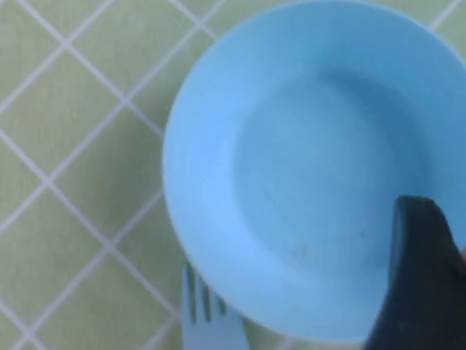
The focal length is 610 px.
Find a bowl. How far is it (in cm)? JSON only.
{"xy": [328, 109], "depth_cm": 27.0}
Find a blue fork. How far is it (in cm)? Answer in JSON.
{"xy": [213, 327], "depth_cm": 25.1}
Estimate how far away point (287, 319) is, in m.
0.219
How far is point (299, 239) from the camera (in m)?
0.257
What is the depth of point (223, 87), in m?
0.252
